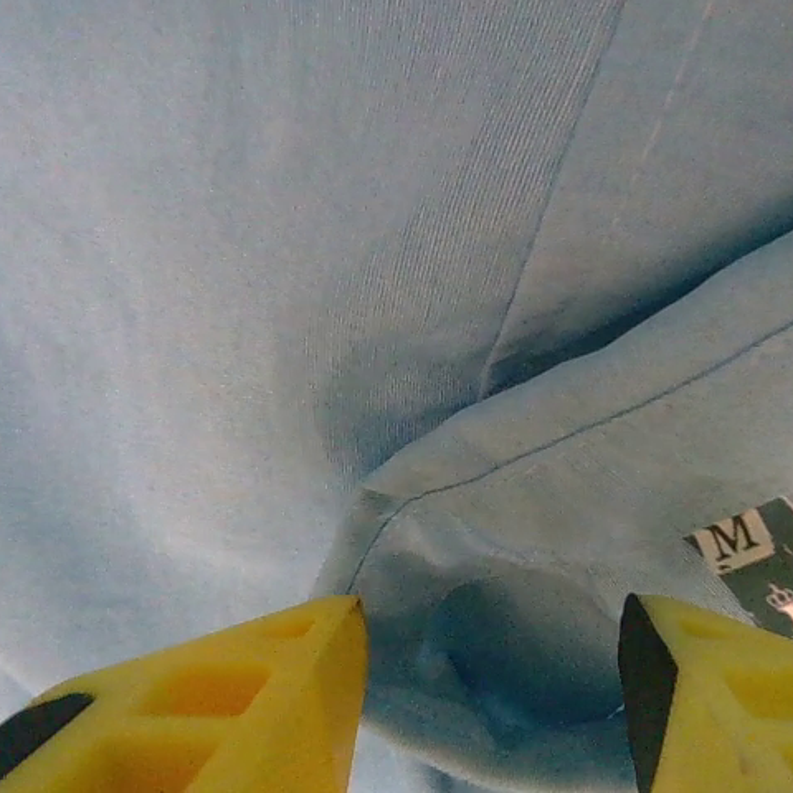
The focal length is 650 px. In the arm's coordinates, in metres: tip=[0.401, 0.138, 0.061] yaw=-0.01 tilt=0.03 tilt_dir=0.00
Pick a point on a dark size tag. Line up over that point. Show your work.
Dark size tag: at (767, 554)
Where the gripper would land: (493, 558)
Gap right in the picture ≈ 0.045 m
Gap up in the picture ≈ 0.002 m
Picture right, in the arm's axes = (cos(yaw), sin(yaw)) = (cos(-0.01), sin(-0.01)) = (1.000, -0.010)
Picture up, in the arm's axes = (-sin(yaw), cos(yaw)) = (0.010, 1.000)
Move = gap right × picture right + gap up × picture up = 0.045 × (1.000, -0.010) + 0.002 × (0.010, 1.000) = (0.045, 0.002) m
New position = tip + move = (0.401, 0.138) + (0.045, 0.002) = (0.446, 0.140) m
Distance to move = √(0.045² + 0.002²) = 0.045 m
Already lined up (within 0.02 m)? 0.045 ≥ 0.02, so no
